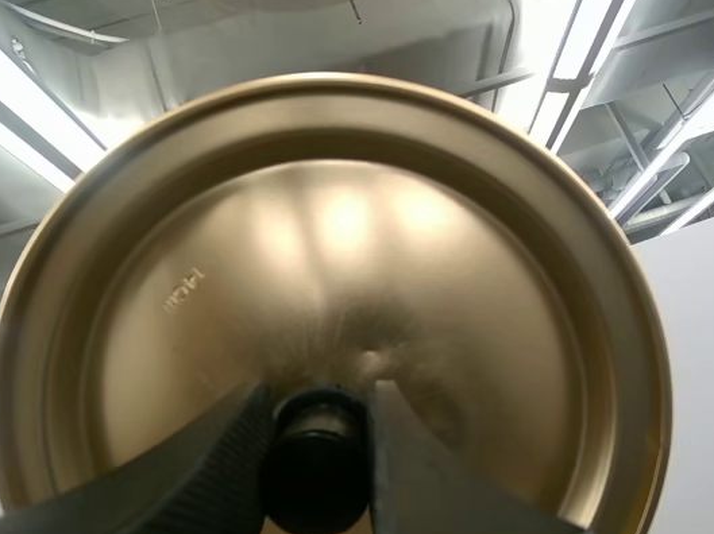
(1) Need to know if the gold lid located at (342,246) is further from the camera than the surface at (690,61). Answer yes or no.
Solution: no
